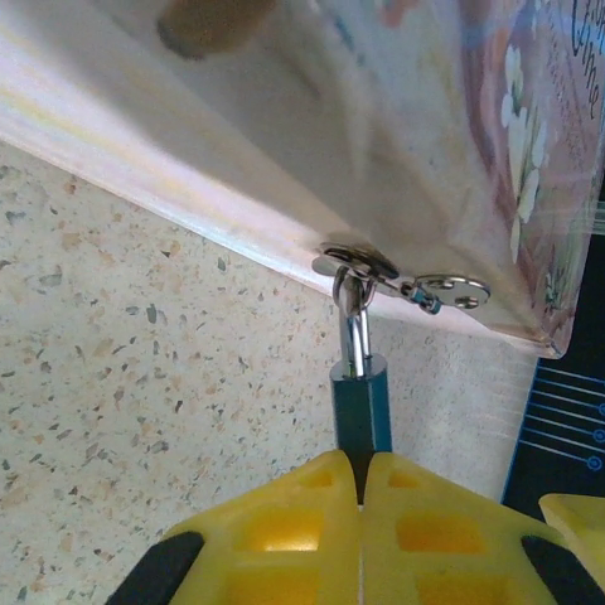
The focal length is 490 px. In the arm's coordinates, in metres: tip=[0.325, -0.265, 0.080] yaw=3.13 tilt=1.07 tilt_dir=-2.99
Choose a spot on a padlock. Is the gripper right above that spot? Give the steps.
Padlock: at (362, 410)
Spot straight below the gripper: (130, 394)
Gap right in the image ≈ 0.002 m
Gap up in the image ≈ 0.014 m (measured in the arm's xy plane; from this camera angle, the point appears below the landing spot)
Image right, in the arm's axes = (cos(yaw), sin(yaw)) = (cos(3.13), sin(3.13)) = (-1.000, 0.012)
Image up, in the arm's axes = (-sin(yaw), cos(yaw)) = (-0.012, -1.000)
Move = gap right × image right + gap up × image up = 0.002 × (-1.000, 0.012) + 0.014 × (-0.012, -1.000) = (-0.002, -0.014) m
Goal = tip + move = (0.325, -0.265) + (-0.002, -0.014) = (0.323, -0.279) m
Distance to move = √((-0.002)² + (-0.014)²) = 0.014 m
Lined up (within 0.02 m)? 0.014 < 0.02, so yes
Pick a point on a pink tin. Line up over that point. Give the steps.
Pink tin: at (329, 114)
Spot straight below the gripper: (130, 394)
Gap right in the image ≈ -0.022 m (measured in the arm's xy plane; from this camera angle, the point appears right of the landing spot)
Gap up in the image ≈ 0.065 m
Image right, in the arm's axes = (cos(yaw), sin(yaw)) = (cos(3.13), sin(3.13)) = (-1.000, 0.012)
Image up, in the arm's axes = (-sin(yaw), cos(yaw)) = (-0.012, -1.000)
Move = gap right × image right + gap up × image up = -0.022 × (-1.000, 0.012) + 0.065 × (-0.012, -1.000) = (0.021, -0.065) m
Goal = tip + move = (0.325, -0.265) + (0.021, -0.065) = (0.346, -0.330) m
Distance to move = √(0.021² + (-0.065)²) = 0.068 m
Lined up already (within 0.02 m)? 0.068 ≥ 0.02, so no
